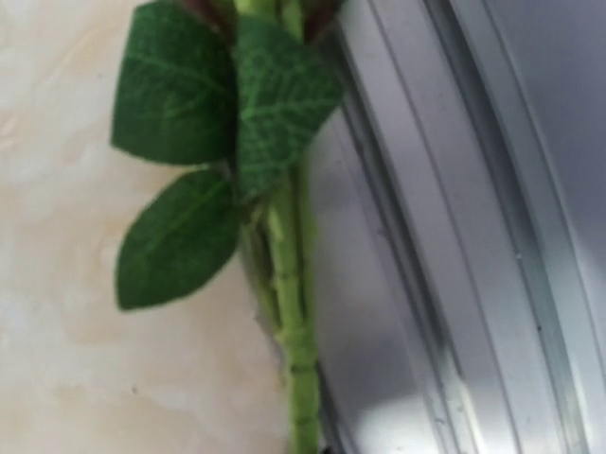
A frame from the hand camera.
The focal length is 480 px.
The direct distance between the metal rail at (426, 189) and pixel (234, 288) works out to 4.4 cm.
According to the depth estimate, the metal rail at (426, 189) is 9.7 cm from the camera.
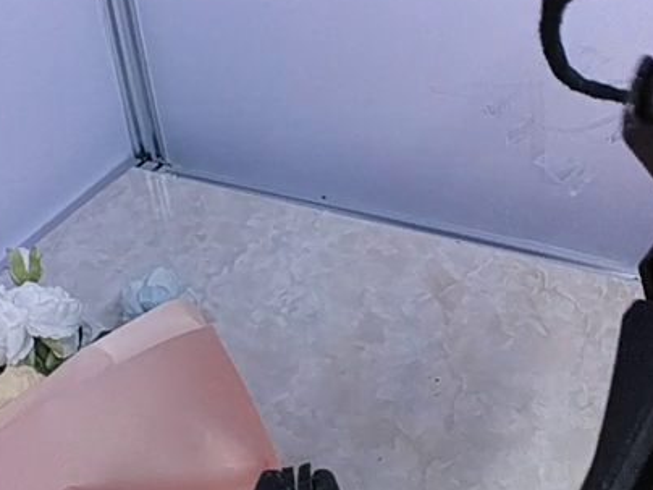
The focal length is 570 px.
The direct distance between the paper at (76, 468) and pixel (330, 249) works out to 33.2 cm.
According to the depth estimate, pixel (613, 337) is 43.0 cm from the camera.
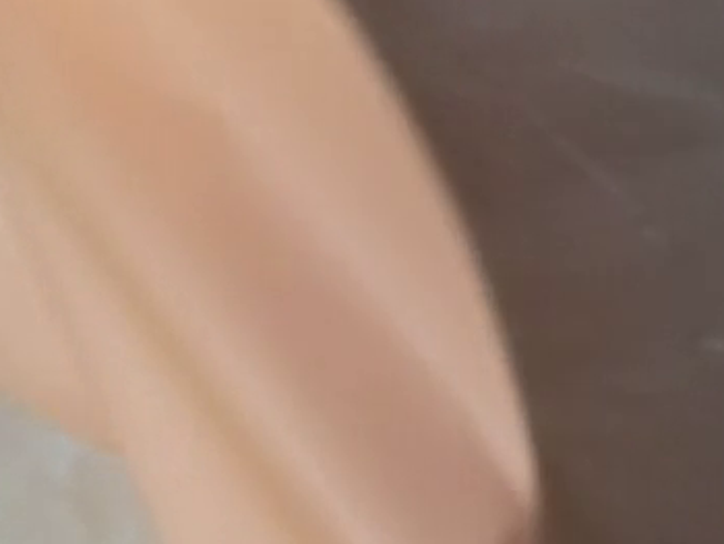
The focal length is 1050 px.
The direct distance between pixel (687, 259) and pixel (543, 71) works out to 2.4 cm.
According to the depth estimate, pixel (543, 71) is 10.6 cm from the camera.
